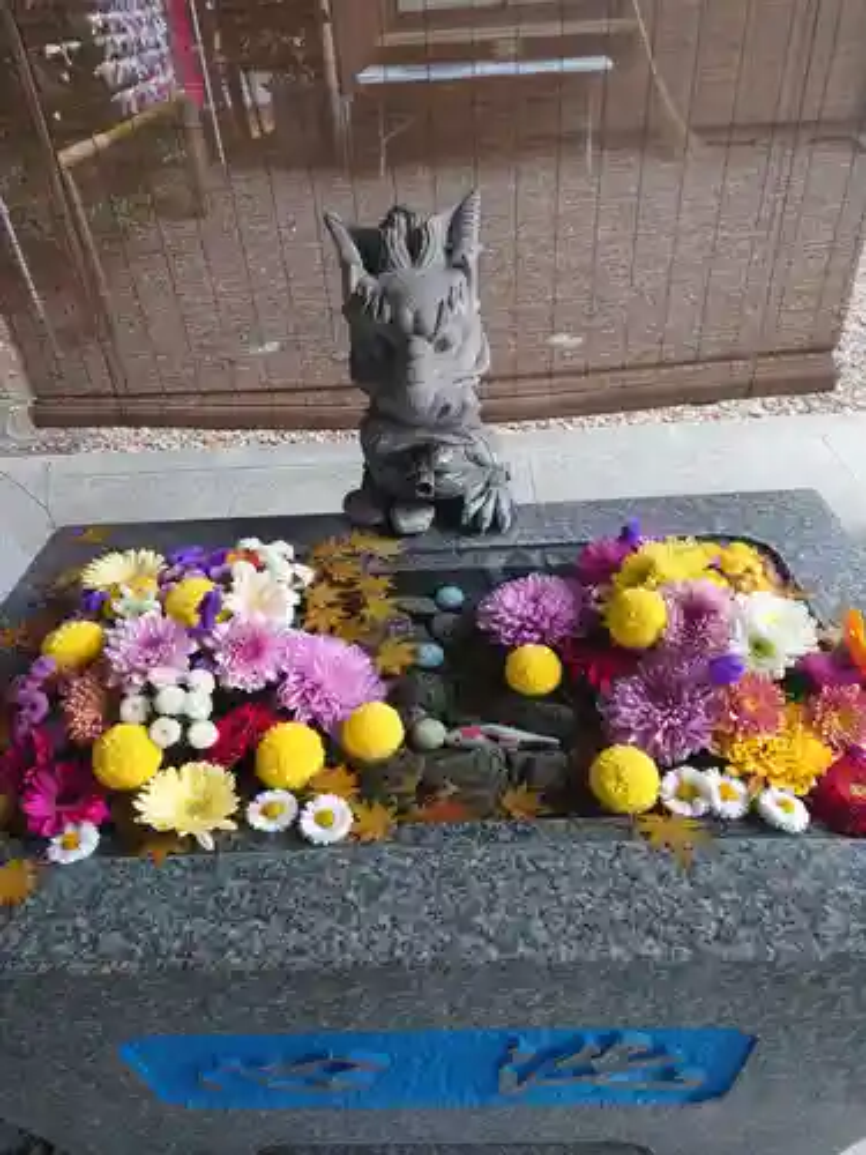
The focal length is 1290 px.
the white daisy flower located at 772,631 physical width: 6.4 centimeters
the purple chrysanthemum located at 663,712 width across: 8.1 centimeters
object width the yellow flower ball located at 624,779: 4.6 centimeters
closest to lens, the yellow flower ball located at 624,779 or the stone dragon statue: the yellow flower ball
the yellow chrysanthemum located at 779,754 grasp width: 7.7 centimeters
